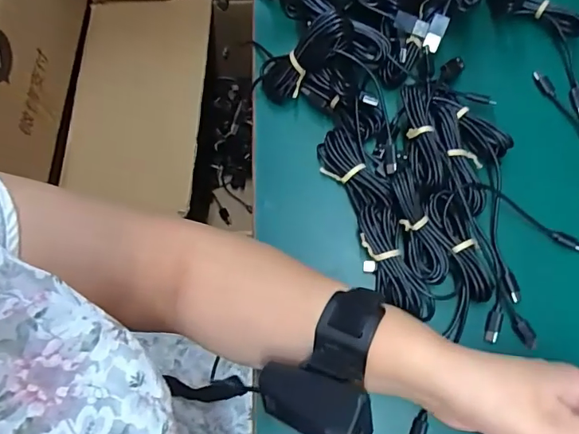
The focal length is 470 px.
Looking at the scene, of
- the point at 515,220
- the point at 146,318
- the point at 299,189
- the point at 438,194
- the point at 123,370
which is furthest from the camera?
the point at 299,189

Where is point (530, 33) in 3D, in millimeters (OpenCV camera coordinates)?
(219, -167, 406)

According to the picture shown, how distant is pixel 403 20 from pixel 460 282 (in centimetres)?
22.2

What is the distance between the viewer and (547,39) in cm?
40.3

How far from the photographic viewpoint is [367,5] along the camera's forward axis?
1.298 feet

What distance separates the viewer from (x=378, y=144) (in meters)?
0.391

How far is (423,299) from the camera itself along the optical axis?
34.1 centimetres

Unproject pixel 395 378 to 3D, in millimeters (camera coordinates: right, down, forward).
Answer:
(63, 95, 275)

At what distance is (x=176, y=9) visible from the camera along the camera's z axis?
741 mm

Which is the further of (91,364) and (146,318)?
(146,318)

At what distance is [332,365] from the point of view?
28.5 centimetres

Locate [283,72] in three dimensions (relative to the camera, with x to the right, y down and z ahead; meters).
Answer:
(-0.004, -0.121, 0.397)

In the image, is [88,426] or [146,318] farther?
[146,318]

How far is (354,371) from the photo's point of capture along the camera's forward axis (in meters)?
0.282

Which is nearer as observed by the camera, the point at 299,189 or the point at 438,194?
the point at 438,194

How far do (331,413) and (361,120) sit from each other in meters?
0.236

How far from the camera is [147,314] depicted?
0.321 m

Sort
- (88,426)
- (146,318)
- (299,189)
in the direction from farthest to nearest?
(299,189) → (146,318) → (88,426)

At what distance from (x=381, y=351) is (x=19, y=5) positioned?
0.678 m

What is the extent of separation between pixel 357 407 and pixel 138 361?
0.391 ft

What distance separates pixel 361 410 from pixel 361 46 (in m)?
0.283

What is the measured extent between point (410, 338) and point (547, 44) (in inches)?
12.07

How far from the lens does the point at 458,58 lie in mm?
403
